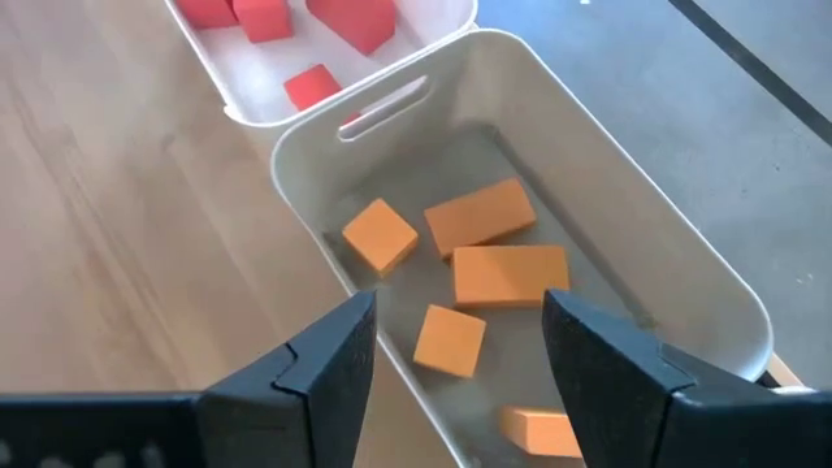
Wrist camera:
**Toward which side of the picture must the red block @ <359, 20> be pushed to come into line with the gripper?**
Right.

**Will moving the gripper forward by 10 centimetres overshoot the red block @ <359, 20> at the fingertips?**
No.

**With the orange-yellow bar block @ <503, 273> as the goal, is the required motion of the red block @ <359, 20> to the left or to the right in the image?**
Right.

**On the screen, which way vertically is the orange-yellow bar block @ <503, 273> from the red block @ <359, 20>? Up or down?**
Down.

